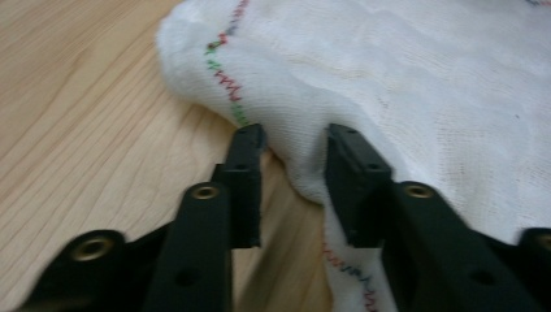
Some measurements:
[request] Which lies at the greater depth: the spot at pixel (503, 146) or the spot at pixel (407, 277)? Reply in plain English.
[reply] Of the spot at pixel (503, 146) and the spot at pixel (407, 277), the more remote from the camera is the spot at pixel (503, 146).
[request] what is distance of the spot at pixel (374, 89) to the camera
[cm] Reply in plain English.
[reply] The spot at pixel (374, 89) lies at roughly 11.9 centimetres from the camera.
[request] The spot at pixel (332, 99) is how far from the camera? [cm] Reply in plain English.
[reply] The scene depth at the spot at pixel (332, 99) is 10.0 centimetres.
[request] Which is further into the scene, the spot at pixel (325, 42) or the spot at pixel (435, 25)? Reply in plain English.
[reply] Between the spot at pixel (325, 42) and the spot at pixel (435, 25), the greater distance from the camera belongs to the spot at pixel (435, 25).
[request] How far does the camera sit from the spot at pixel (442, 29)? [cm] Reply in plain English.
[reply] From the viewpoint of this photo, the spot at pixel (442, 29) is 15.4 centimetres away.
